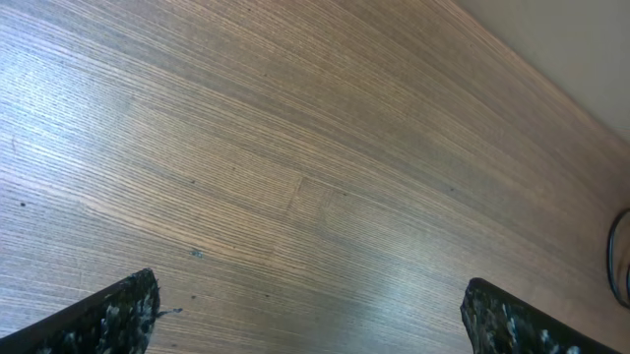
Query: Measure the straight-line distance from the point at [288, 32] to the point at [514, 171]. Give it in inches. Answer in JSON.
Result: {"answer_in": 13.8}
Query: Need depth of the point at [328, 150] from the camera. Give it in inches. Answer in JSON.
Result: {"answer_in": 13.0}
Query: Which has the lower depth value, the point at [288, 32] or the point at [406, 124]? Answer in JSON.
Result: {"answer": "point at [288, 32]"}
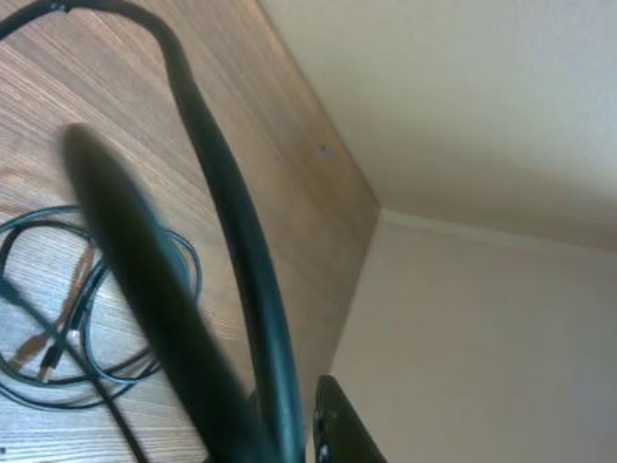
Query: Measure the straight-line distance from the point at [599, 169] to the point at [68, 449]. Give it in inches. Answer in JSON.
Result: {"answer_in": 29.0}
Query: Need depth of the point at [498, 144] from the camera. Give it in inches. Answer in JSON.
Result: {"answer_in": 25.9}
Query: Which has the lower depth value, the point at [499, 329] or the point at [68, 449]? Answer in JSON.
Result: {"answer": "point at [68, 449]"}
